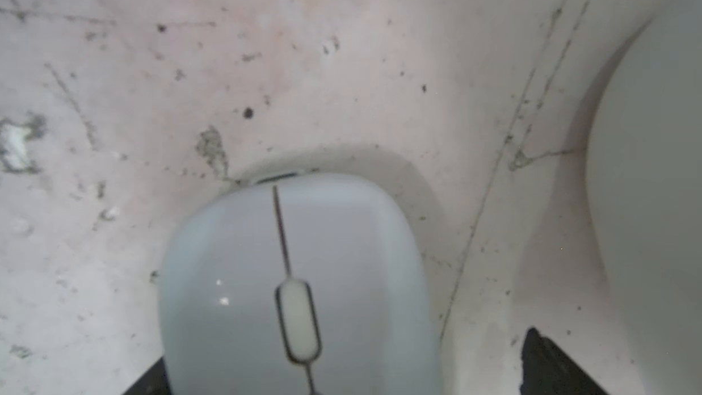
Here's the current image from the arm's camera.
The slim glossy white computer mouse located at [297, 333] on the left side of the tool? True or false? true
